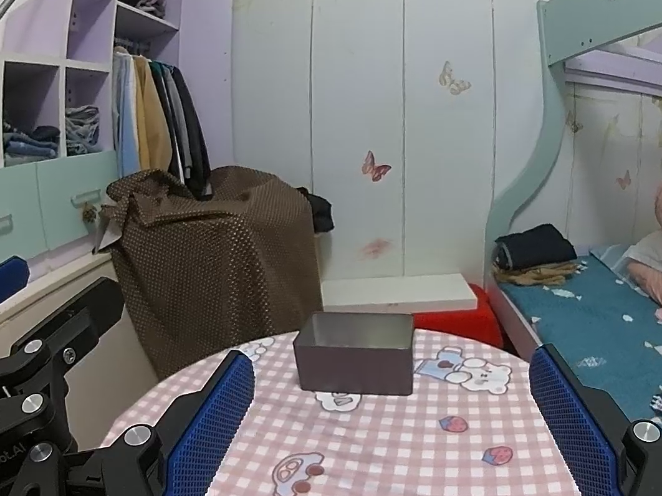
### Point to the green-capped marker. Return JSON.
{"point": null}

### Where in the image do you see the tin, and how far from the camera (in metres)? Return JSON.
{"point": [355, 351], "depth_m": 0.44}

